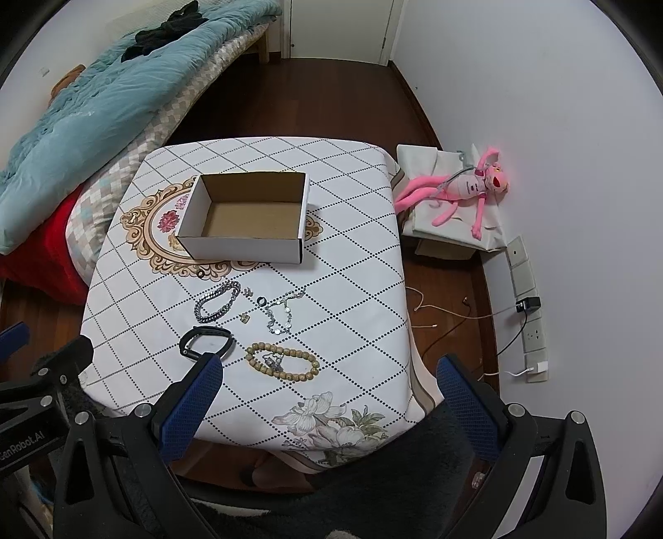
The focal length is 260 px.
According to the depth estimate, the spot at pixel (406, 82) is 54.4 inches from the camera.
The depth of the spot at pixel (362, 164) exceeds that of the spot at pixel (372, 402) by 6.2 inches.
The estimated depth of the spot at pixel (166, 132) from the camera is 21.1 inches.
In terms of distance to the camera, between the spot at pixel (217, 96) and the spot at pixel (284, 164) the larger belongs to the spot at pixel (217, 96).
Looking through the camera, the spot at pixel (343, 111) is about 49.1 inches away.
